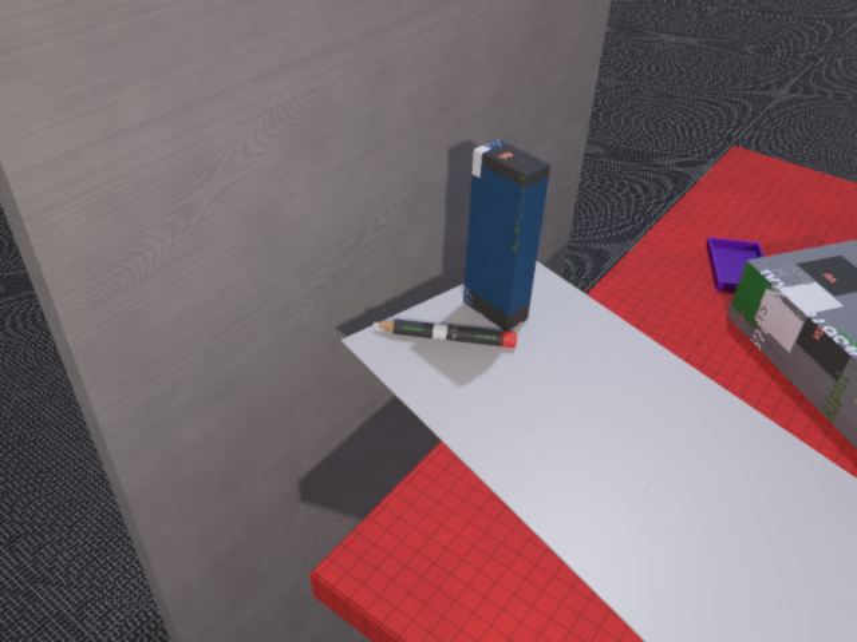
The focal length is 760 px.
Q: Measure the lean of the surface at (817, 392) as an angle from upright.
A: 0 deg
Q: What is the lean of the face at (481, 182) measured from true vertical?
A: 0 deg
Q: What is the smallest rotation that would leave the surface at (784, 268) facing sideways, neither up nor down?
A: 90 deg
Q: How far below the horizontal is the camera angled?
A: 40 deg
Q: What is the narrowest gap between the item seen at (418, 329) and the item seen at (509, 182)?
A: 0.009 meters
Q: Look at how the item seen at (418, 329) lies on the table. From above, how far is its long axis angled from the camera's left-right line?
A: 8 deg
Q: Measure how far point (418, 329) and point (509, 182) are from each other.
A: 0.138 meters
